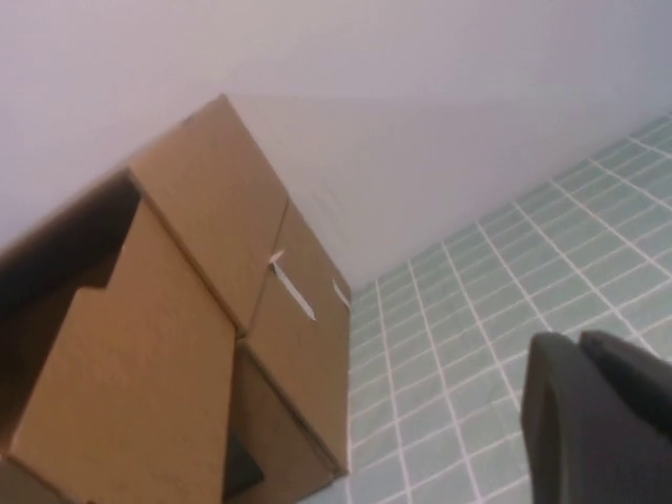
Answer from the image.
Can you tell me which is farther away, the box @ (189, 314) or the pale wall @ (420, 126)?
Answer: The pale wall.
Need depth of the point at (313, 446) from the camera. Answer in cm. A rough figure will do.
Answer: 48 cm.
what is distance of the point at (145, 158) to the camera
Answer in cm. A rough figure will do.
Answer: 43 cm.
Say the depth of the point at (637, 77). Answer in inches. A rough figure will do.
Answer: 28 in.
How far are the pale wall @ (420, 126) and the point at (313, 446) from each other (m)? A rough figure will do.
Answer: 0.39 m.
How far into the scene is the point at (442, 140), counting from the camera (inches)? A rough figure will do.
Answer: 28 in.
